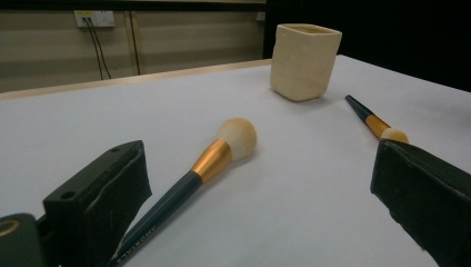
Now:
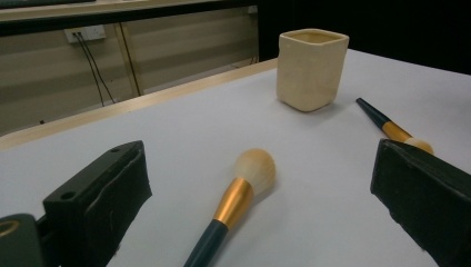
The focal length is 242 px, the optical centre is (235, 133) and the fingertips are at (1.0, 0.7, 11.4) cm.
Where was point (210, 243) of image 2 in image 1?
[183, 189]
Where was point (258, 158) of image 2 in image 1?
[240, 124]
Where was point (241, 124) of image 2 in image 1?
[232, 104]
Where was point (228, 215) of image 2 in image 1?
[204, 169]
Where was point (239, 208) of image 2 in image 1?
[216, 165]
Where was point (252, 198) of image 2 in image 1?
[231, 161]
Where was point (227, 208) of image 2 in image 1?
[204, 163]
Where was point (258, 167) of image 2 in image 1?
[239, 132]
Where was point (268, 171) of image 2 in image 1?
[248, 138]
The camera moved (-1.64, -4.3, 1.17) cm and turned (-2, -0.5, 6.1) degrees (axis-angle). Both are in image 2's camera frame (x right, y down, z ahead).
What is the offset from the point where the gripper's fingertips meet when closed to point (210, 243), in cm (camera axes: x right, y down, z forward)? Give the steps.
Same point in image 1: (183, 189)
Lens distortion: small
Corrected for the turn = (183, 189) rotated by (2, 0.5, -6.1) degrees = (191, 185)
Shift in y = 185 - 243 = -58 px
Pixels from centre = 185 - 133 = 52 px
Depth = (focal length * move down - pixels from centre * move ahead) / shift = (242 * (-4.3) - 52 * 1.17) / (-58) = (-1040.6 - 60.84) / (-58) = -1101.44 / (-58) = 19.0 cm
Right of the camera = (x - centre x) * depth / focal length = (210 - 235) * 19.0 / 242 = -2.0 cm
Down from the camera = (y - centre y) * depth / focal length = (243 - 133) * 19.0 / 242 = 8.6 cm
From the fingertips = (right, down, depth) - fingertips = (-2.0, 8.6, 19.0) - (1.0, 0.7, 11.4) = (-3.0, 7.9, 7.6) cm
Between the fingers? no
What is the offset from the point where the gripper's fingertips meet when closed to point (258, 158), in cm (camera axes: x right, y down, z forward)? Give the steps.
Same point in image 1: (240, 124)
Lens distortion: small
Corrected for the turn = (240, 124) rotated by (2, 0.5, -6.1) degrees = (241, 115)
Shift in y = 115 - 158 = -43 px
Pixels from centre = 115 - 133 = -18 px
Depth = (focal length * move down - pixels from centre * move ahead) / shift = (242 * (-4.3) - (-18) * 1.17) / (-43) = (-1040.6 - (-21.06)) / (-43) = -1019.54 / (-43) = 23.7 cm
Right of the camera = (x - centre x) * depth / focal length = (258 - 235) * 23.7 / 242 = 2.3 cm
Down from the camera = (y - centre y) * depth / focal length = (158 - 133) * 23.7 / 242 = 2.4 cm
From the fingertips = (right, down, depth) - fingertips = (2.3, 2.4, 23.7) - (1.0, 0.7, 11.4) = (1.3, 1.7, 12.3) cm
Between the fingers? no
